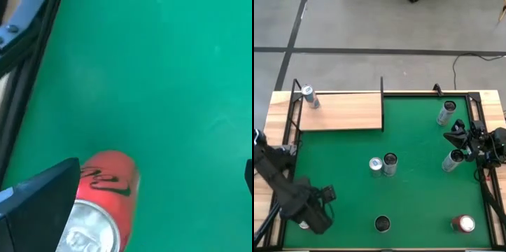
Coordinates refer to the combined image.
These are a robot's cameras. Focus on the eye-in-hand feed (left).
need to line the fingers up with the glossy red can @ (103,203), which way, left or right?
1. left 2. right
1
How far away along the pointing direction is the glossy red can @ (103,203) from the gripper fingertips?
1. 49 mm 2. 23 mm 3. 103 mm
2
